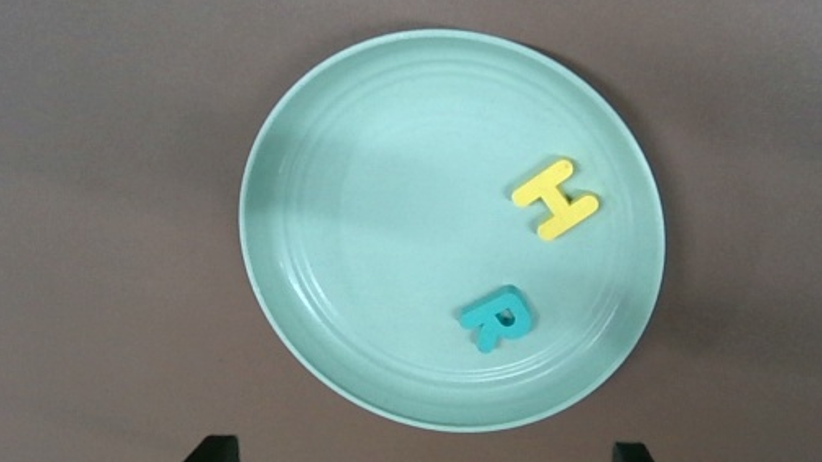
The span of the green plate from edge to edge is 7.8 in.
